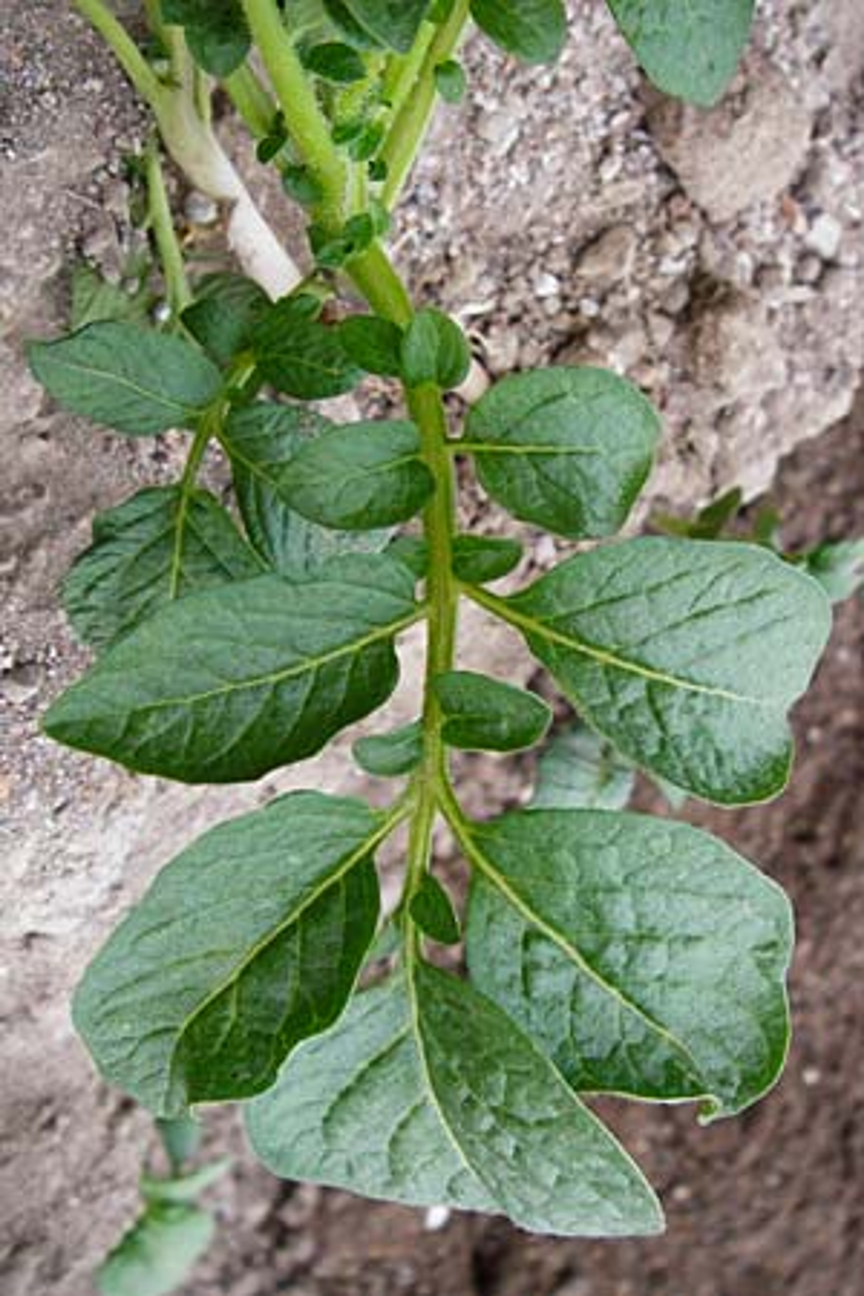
depth at the rock at 735,142	634 mm
the large oval leaflet at 447,1116 distance from the green stem at 442,568	78 mm
